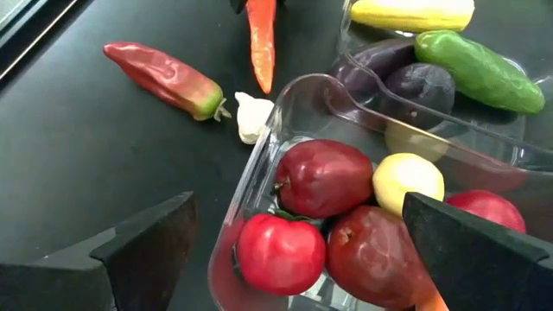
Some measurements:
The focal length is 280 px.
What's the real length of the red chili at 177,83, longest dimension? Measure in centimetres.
13.9 cm
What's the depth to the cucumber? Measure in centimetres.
27.2 cm
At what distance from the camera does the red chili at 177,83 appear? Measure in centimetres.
26.5 cm
